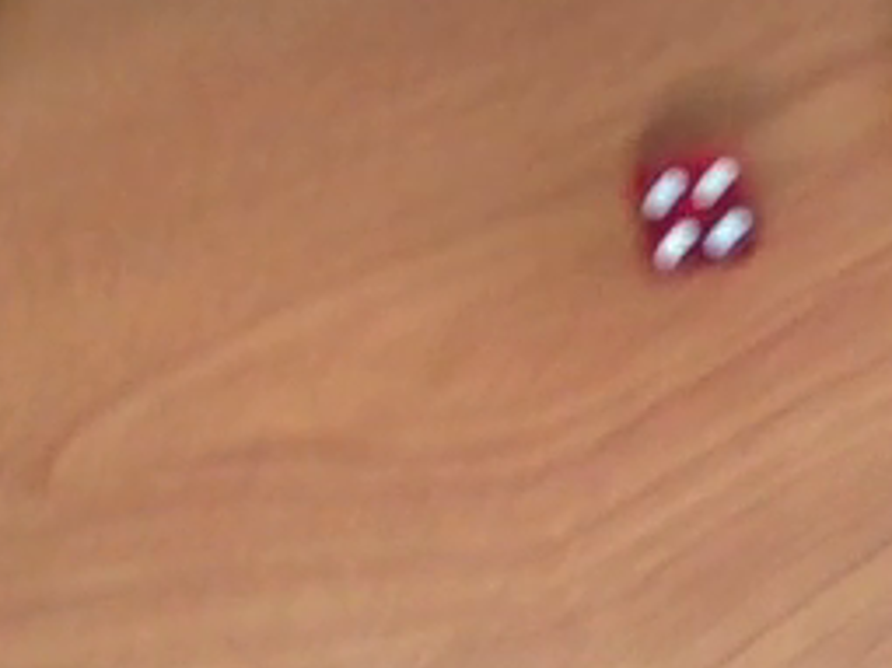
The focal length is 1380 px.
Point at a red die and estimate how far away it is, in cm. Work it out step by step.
Position in the image: (697, 208)
Edge pixels: (686, 155), (707, 265)
Span in pixels = sqrt((707 - 686)**2 + (265 - 155)**2) = 112 px
True span ~ 1.5 cm
Distance = focal length * true span / span in pixels = 1380 * 1.5 / 112 = 18.5 cm
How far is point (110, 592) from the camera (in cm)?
20.5
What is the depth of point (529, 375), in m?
0.200
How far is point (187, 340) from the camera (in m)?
0.207
